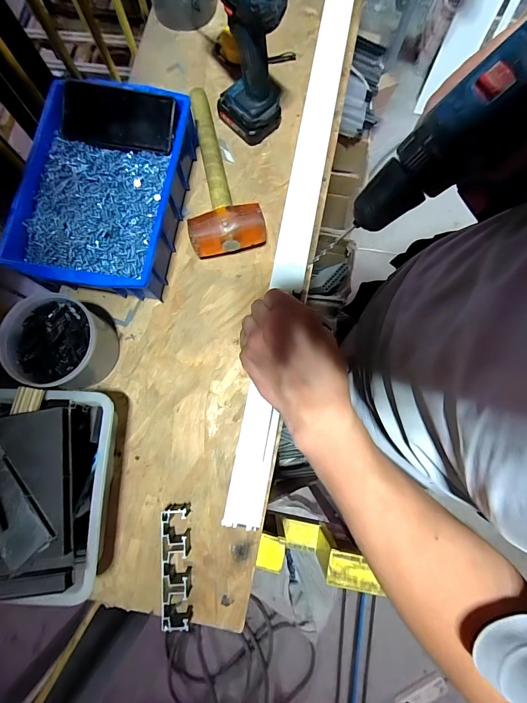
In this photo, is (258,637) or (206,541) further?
(258,637)

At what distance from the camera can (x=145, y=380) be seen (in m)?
0.483

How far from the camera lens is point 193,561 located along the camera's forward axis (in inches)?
17.39

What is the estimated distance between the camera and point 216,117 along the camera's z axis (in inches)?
21.72

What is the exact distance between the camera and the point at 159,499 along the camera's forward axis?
0.453 meters

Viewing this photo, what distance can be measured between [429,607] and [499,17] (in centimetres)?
204.2

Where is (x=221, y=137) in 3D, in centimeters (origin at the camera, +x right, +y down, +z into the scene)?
(-7.1, -36.1, 55.5)

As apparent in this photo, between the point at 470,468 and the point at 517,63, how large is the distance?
0.251 metres

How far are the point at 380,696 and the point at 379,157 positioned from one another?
7.256ft

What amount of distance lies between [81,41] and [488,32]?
1.800 meters

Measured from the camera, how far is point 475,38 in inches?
53.58

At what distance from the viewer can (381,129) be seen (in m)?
1.512

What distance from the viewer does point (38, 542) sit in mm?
334

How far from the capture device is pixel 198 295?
504mm

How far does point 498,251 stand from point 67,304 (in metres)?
0.472

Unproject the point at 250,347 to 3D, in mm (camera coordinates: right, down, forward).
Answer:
(-12, -4, 298)

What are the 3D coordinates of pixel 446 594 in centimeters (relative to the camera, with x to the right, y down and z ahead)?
(12.6, 16.7, 23.3)

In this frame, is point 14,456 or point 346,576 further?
point 346,576

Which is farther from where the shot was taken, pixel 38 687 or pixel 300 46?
pixel 300 46

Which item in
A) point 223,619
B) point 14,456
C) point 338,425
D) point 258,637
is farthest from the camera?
point 258,637

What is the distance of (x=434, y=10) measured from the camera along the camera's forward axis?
149.1cm

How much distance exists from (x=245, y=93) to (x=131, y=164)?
0.196 metres

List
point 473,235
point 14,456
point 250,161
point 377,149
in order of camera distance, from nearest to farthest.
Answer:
1. point 473,235
2. point 14,456
3. point 250,161
4. point 377,149
